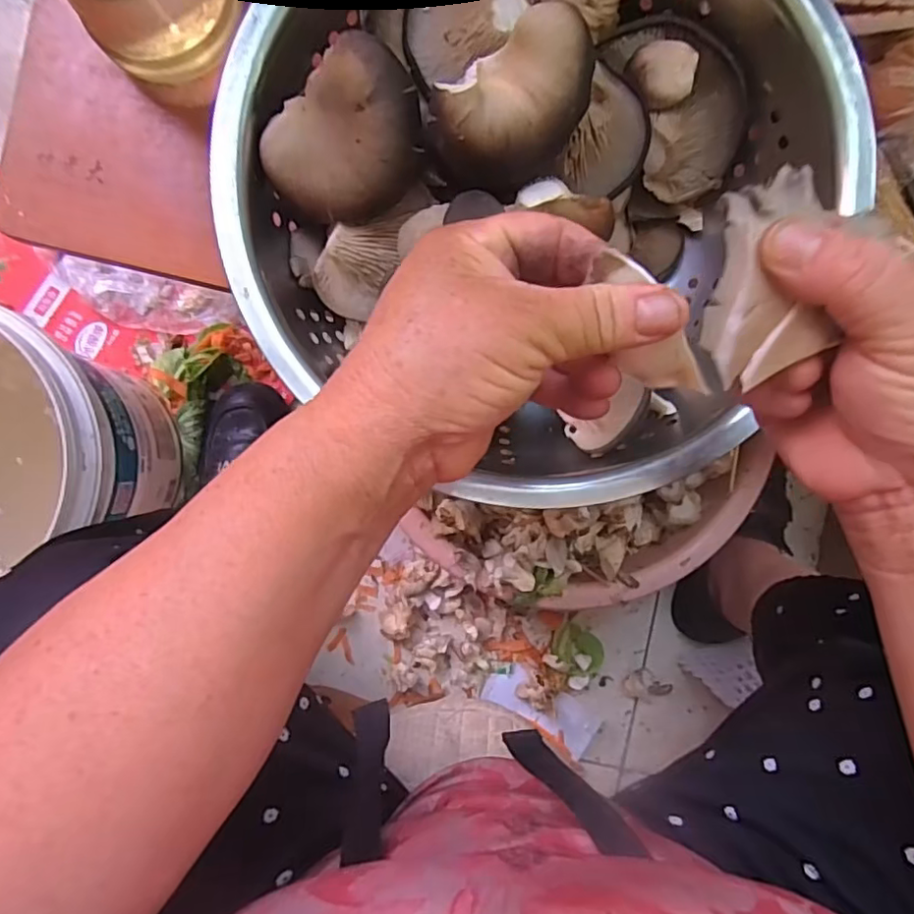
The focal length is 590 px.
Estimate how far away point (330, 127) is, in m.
0.311
